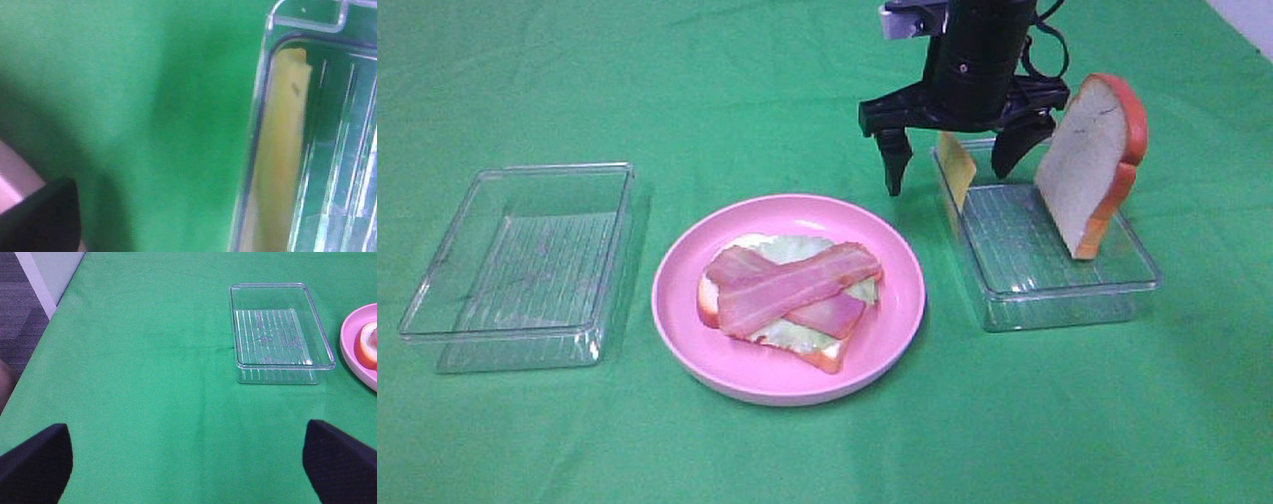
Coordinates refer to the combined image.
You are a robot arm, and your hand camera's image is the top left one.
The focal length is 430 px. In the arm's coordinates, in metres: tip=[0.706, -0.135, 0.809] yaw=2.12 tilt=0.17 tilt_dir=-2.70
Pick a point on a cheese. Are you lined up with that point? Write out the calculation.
Cheese: at (276, 186)
Spot straight below the gripper: (241, 213)
Offset right in the picture ≈ 0.007 m
Offset up in the picture ≈ 0.014 m
Picture right, in the arm's axes = (cos(yaw), sin(yaw)) = (cos(2.12), sin(2.12)) = (-0.522, 0.853)
Picture up, in the arm's axes = (-sin(yaw), cos(yaw)) = (-0.853, -0.522)
Move = offset right × picture right + offset up × picture up = 0.007 × (-0.522, 0.853) + 0.014 × (-0.853, -0.522) = (-0.016, -0.001) m
New position = tip + move = (0.706, -0.135) + (-0.016, -0.001) = (0.690, -0.136) m
Length of the move = √((-0.016)² + (-0.001)²) = 0.016 m
Lined up (within 0.02 m)? 0.016 < 0.02, so yes
